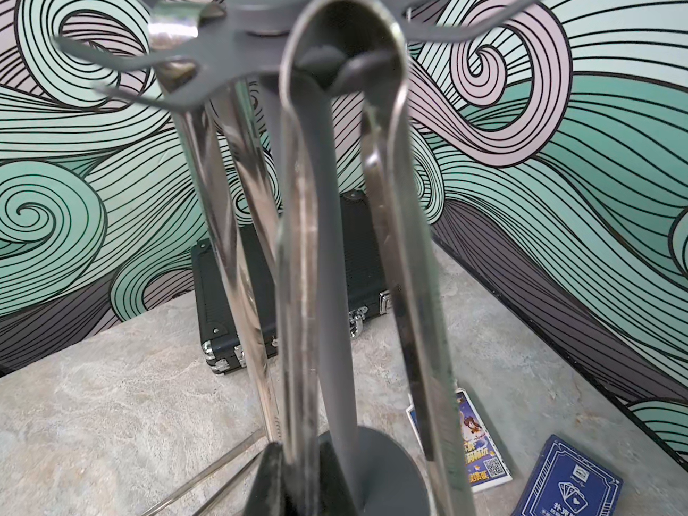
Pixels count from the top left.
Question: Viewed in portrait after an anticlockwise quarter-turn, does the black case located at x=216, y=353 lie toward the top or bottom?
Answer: Bottom

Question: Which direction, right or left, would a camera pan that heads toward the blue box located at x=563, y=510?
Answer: Right

